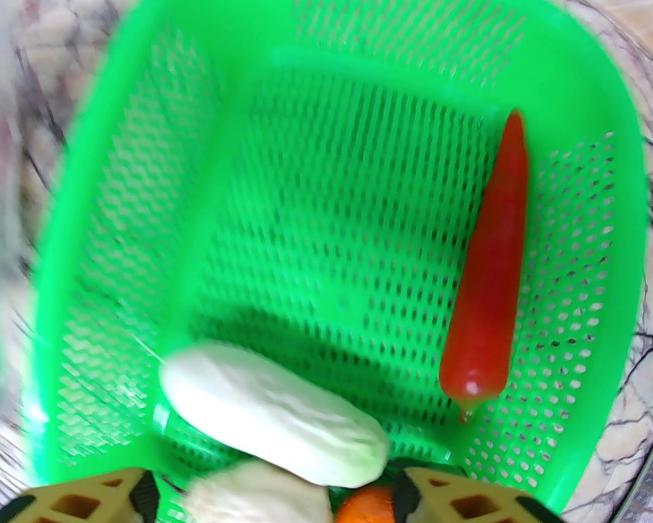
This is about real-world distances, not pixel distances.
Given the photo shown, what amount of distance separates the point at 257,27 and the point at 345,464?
9.75 inches

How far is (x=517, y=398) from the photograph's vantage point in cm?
17.8

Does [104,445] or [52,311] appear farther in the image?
[104,445]

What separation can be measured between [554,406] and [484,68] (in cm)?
19.0

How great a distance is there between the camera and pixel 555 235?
18.4cm

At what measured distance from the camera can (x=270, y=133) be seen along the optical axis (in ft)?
0.748

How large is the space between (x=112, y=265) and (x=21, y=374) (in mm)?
189

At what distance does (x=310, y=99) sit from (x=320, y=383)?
17.6 centimetres

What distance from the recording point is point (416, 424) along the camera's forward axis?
215 millimetres

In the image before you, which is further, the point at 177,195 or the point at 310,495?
the point at 177,195

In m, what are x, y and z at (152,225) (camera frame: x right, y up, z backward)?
(-0.093, 0.020, -0.190)

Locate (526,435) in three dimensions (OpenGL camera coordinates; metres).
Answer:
(0.107, -0.087, -0.158)

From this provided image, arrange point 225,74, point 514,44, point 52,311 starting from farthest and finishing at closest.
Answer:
point 225,74
point 514,44
point 52,311

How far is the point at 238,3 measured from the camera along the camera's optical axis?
0.567 feet

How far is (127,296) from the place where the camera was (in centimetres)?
18.1

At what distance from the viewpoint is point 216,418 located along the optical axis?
175mm

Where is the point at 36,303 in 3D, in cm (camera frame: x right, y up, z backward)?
(-12.7, -1.8, -13.0)

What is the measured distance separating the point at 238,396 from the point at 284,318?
62 millimetres

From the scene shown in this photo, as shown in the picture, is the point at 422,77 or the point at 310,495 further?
the point at 422,77

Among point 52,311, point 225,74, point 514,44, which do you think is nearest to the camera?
point 52,311

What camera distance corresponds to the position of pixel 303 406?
17.4 centimetres

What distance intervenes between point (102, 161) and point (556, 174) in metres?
0.243

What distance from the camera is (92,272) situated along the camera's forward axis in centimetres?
15.2
